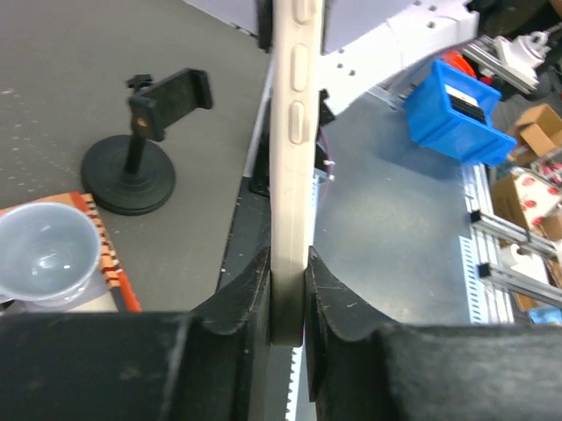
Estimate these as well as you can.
The straight-line distance between the gripper tips and the cup located at 49,240 is 11.7 inches.
Taken left-right from the claw, the phone stand located at 127,174 is located 7.8 inches to the left.
In the gripper's forward direction, the gap from the tips to the phone stand located at 127,174 measures 8.8 inches.
